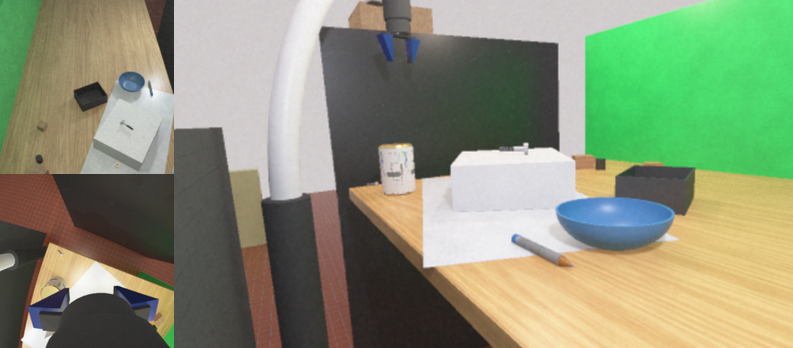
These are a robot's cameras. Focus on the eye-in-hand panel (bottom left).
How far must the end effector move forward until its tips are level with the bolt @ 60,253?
0.302 m
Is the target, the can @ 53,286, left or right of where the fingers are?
left
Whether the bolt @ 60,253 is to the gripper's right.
no
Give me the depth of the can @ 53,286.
0.357 m
